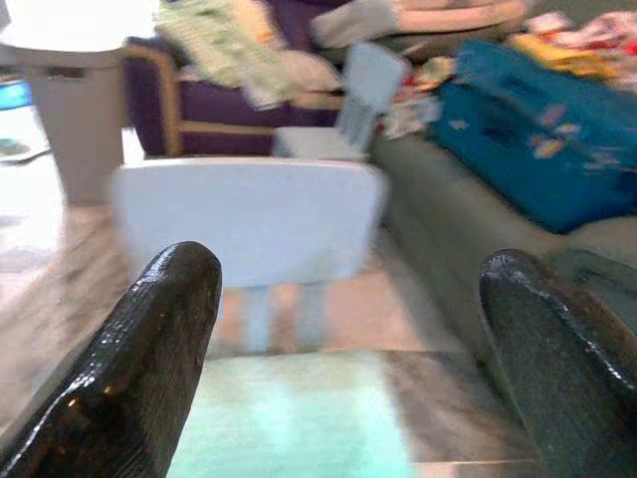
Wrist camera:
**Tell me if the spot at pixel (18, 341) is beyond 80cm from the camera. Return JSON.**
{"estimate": true}

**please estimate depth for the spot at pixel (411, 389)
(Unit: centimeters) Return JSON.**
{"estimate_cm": 105.3}

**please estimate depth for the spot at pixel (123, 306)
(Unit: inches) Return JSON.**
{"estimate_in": 2.8}

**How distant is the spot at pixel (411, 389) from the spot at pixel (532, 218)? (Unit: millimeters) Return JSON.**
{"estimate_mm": 521}

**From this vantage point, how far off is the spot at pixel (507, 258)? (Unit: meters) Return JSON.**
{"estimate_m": 0.095}

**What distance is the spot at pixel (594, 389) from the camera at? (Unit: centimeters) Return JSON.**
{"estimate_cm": 6.3}

